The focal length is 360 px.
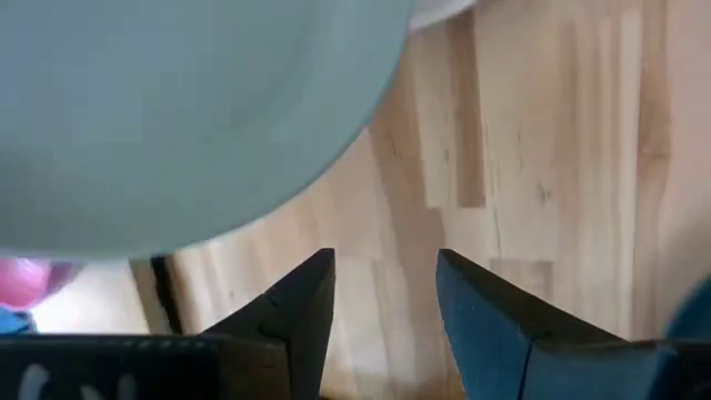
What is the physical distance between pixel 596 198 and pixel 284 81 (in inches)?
8.32

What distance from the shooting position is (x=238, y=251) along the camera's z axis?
1.314ft

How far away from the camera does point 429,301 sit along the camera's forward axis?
0.305m

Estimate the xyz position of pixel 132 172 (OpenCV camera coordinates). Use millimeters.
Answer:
(-72, -10, 114)

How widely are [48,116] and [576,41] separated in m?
0.259

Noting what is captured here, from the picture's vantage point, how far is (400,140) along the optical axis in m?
0.279

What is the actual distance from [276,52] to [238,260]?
0.325 metres

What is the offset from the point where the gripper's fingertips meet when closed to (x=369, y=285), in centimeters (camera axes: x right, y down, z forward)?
(0.0, 5.6, 22.1)

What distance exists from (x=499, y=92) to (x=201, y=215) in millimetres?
207

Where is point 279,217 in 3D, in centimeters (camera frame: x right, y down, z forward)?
(-7.8, 1.4, 35.9)

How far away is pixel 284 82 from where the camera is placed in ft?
0.392

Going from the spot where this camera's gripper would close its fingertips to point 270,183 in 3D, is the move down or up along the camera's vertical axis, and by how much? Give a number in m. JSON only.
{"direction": "up", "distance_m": 0.025}

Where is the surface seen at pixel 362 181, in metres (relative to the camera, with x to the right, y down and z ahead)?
(0.004, -0.018, 0.304)

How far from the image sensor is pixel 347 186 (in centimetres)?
31.3

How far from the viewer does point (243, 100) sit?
12.1 centimetres

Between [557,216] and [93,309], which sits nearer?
[557,216]

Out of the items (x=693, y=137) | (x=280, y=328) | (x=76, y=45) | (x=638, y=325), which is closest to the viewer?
(x=280, y=328)

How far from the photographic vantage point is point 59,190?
107 millimetres

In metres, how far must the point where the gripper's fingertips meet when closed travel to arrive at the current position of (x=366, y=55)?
0.067

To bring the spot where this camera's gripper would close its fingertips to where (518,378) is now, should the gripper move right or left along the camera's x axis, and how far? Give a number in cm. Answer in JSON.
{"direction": "right", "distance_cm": 1.9}

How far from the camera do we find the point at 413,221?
29.2 centimetres

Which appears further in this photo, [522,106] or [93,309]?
[93,309]

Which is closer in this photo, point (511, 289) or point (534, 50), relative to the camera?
point (511, 289)

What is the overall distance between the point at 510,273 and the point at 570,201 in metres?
0.067

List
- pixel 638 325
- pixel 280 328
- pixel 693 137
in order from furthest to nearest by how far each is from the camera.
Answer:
pixel 638 325, pixel 693 137, pixel 280 328

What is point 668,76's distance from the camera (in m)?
0.197

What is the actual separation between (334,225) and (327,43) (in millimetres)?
224
